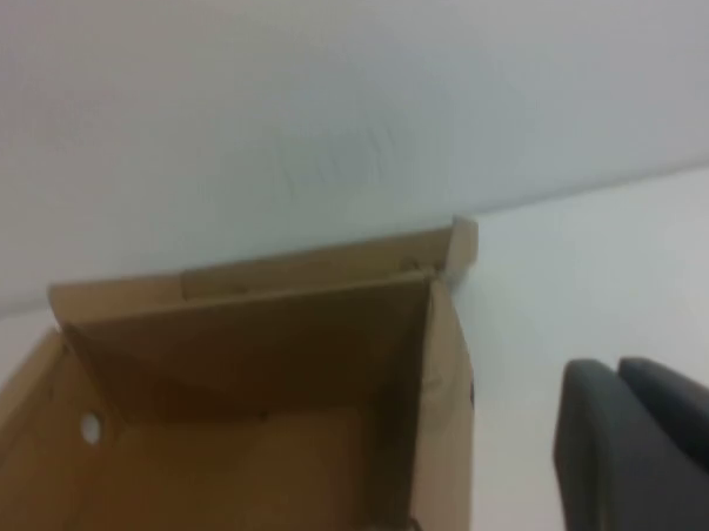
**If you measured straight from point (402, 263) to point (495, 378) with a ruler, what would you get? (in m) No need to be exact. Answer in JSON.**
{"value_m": 0.17}

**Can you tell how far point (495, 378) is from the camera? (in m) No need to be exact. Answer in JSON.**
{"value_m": 0.57}

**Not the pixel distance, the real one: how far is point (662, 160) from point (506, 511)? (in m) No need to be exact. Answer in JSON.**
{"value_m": 0.43}

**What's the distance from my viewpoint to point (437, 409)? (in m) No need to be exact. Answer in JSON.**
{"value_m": 0.39}

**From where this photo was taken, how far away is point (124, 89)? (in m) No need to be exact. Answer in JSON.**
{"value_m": 0.69}

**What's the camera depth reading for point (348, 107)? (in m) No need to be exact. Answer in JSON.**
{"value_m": 0.69}

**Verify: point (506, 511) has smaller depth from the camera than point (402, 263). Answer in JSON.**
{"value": true}

